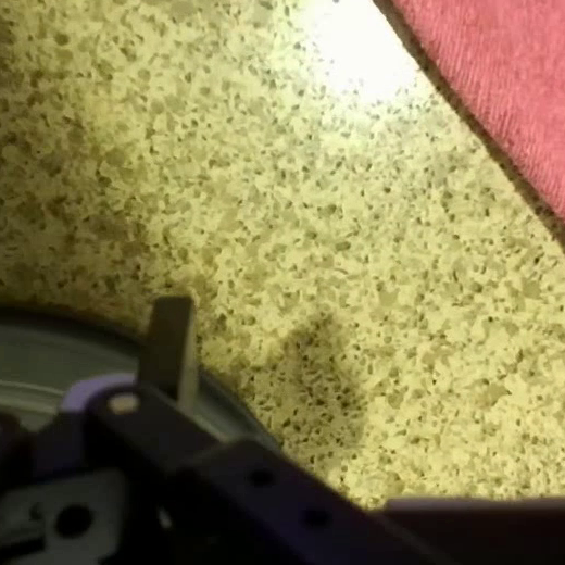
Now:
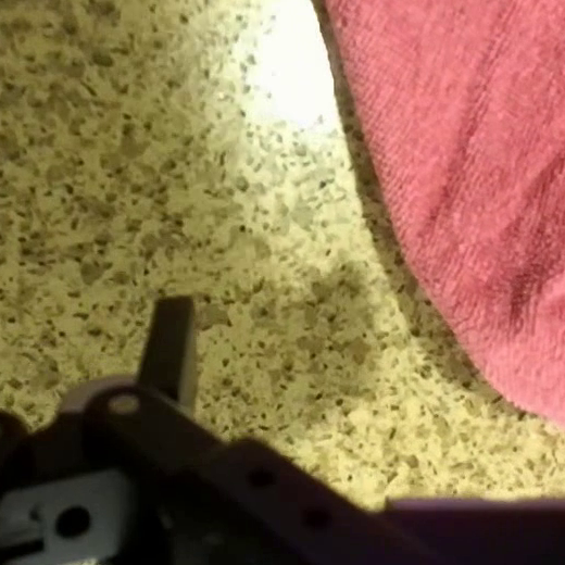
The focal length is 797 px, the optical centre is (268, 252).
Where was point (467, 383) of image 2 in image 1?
out of view
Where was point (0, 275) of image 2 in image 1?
[332, 430]
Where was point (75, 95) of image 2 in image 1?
[333, 280]
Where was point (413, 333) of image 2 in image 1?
out of view
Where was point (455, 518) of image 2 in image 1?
on the gripper
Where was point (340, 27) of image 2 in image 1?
[508, 146]
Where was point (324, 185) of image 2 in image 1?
[537, 260]
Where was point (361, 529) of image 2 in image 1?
on the gripper
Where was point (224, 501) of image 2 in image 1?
on the gripper
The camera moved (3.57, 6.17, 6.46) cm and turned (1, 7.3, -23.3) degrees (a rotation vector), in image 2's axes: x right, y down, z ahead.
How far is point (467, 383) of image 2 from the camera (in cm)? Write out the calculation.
In image 1: out of view, so can't triangulate
Depth ≈ 26.8 cm
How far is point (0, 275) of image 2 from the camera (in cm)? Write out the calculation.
In image 1: (332, 430)
Lens distortion: small
Corrected for the turn = (332, 430) rotated by (-1, -7.3, 23.3) degrees = (154, 435)
Disparity in y = 435 - 275 = 160 px
Pixels from centre = 435 - 252 = 183 px
Depth = (focal length · move down - pixels from centre · move ahead) / disparity = (797 · 6.17 - 183 · 6.46) / 160 = (4917.49 - 1182.18) / 160 = 3735.31 / 160 = 23.3 cm
